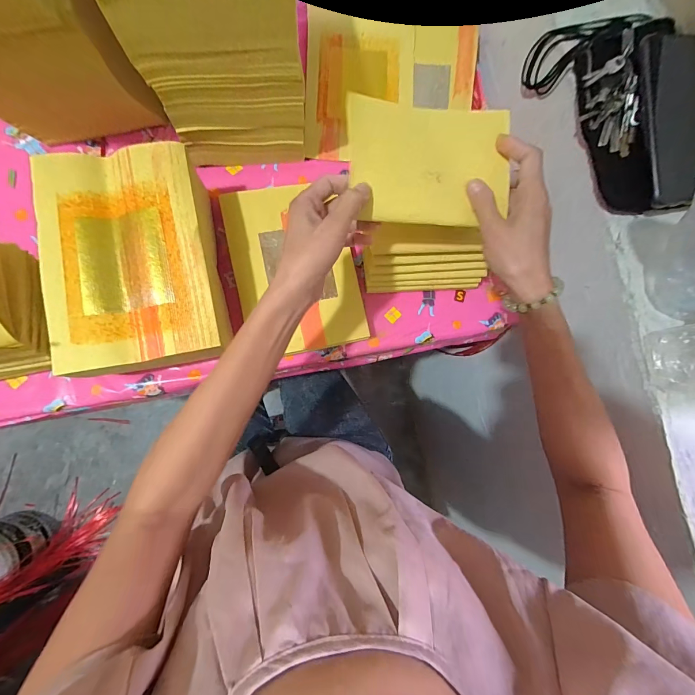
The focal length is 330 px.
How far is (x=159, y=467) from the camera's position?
27.0 cm

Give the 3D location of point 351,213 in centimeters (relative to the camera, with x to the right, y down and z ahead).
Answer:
(0.3, -11.3, 27.4)

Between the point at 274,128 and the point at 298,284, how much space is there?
26.7cm

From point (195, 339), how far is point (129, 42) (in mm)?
268

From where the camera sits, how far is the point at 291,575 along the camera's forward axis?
21.2 centimetres

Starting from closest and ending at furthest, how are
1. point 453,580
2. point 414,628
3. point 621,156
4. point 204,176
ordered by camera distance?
point 414,628 < point 453,580 < point 621,156 < point 204,176

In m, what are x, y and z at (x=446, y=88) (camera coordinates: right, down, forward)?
(0.152, -0.397, 0.500)

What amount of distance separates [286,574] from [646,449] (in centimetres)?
42.3

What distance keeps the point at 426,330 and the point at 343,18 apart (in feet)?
1.592

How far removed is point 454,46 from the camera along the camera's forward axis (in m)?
0.500

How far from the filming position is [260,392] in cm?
30.3

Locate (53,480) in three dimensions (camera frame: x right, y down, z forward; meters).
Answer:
(-0.951, 0.430, 1.055)

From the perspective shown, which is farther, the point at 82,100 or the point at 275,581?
the point at 82,100

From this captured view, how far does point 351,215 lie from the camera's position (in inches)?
10.81

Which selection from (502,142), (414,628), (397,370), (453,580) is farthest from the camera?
(397,370)

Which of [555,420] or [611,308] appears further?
[611,308]

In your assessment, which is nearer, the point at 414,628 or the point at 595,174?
the point at 414,628

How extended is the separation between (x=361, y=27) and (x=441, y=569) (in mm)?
692

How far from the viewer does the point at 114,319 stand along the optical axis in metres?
0.334

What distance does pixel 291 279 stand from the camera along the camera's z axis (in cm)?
27.2

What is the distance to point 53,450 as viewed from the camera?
1.056 meters

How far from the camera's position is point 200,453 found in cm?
27.6

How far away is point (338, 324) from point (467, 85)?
42.3 cm
